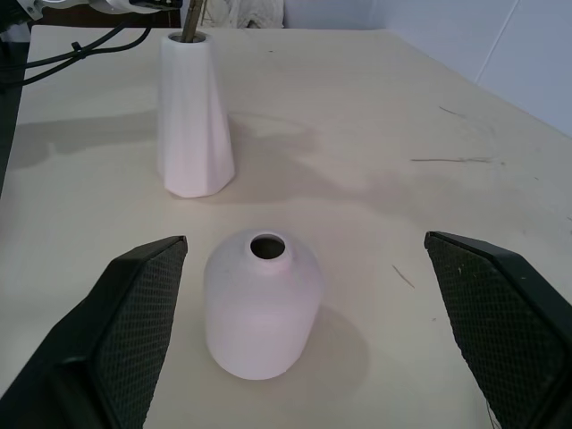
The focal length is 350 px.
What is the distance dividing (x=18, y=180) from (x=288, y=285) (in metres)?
0.301

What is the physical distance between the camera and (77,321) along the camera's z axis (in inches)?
2.38

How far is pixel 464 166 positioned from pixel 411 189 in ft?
0.350

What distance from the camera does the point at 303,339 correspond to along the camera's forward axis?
20.7cm

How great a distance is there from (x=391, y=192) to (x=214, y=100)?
8.35 inches

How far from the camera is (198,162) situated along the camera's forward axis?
0.322 meters

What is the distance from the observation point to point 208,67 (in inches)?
11.16

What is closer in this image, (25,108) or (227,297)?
(227,297)

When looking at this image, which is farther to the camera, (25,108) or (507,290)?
(25,108)

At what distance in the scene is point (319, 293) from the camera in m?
0.195

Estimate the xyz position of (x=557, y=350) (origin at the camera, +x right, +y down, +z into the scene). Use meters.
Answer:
(0.045, 0.022, 0.057)

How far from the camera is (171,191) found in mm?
341

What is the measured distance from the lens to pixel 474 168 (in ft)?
1.478

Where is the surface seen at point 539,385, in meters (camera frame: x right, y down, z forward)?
(0.044, 0.030, 0.060)

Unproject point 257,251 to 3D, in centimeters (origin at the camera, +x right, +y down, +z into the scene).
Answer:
(-1.3, 2.1, 19.3)

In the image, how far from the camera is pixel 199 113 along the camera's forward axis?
0.299 m

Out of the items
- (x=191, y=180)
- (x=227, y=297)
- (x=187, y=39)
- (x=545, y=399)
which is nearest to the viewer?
(x=545, y=399)

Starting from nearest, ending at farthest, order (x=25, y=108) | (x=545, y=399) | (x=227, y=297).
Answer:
(x=545, y=399), (x=227, y=297), (x=25, y=108)

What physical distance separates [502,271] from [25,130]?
471 millimetres

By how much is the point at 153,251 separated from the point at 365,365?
198mm

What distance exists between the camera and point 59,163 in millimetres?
357

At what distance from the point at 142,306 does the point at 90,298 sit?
0.40 inches

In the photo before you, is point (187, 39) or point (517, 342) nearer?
point (517, 342)
